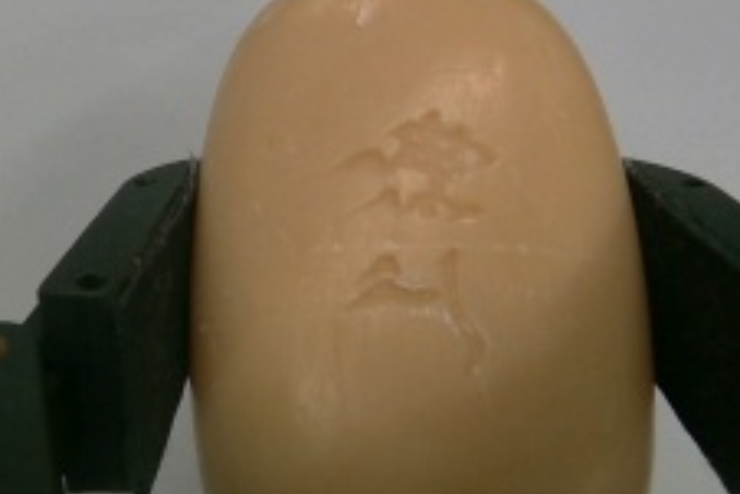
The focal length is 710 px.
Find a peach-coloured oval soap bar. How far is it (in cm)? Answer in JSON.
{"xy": [424, 361], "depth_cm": 7.2}
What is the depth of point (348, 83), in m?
0.08
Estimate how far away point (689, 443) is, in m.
0.16
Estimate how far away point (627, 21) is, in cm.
21.8
